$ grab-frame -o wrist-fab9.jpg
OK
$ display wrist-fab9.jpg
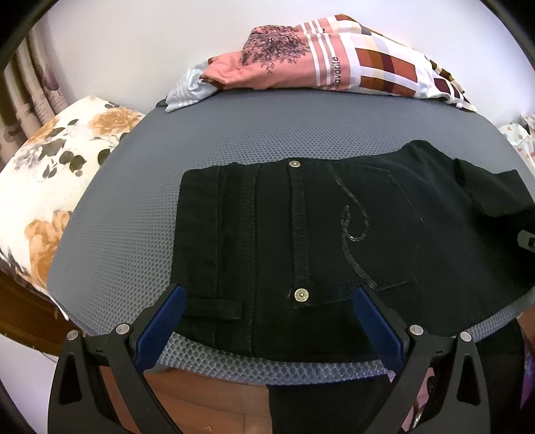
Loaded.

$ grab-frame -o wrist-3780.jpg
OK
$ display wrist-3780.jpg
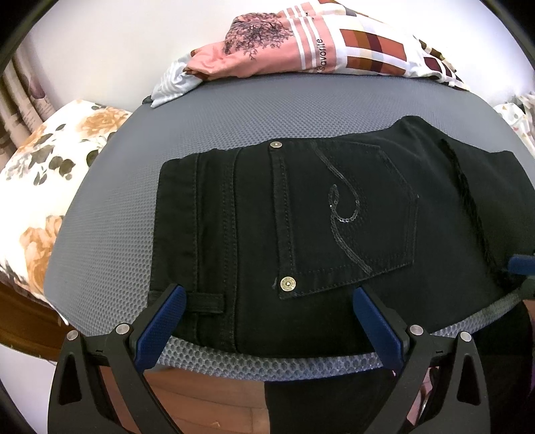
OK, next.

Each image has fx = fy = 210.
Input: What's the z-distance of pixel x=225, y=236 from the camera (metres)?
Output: 0.141 meters
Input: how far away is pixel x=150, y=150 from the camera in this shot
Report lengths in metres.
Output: 0.291 meters
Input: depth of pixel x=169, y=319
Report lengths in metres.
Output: 0.086 meters
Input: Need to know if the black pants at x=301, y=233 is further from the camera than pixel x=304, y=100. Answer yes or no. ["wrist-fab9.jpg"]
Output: no
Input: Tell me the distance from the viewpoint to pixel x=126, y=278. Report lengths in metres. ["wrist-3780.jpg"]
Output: 0.175 meters
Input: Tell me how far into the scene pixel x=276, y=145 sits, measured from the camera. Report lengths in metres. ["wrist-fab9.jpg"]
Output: 0.275 meters
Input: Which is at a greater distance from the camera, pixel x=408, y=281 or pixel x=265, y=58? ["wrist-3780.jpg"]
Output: pixel x=265, y=58
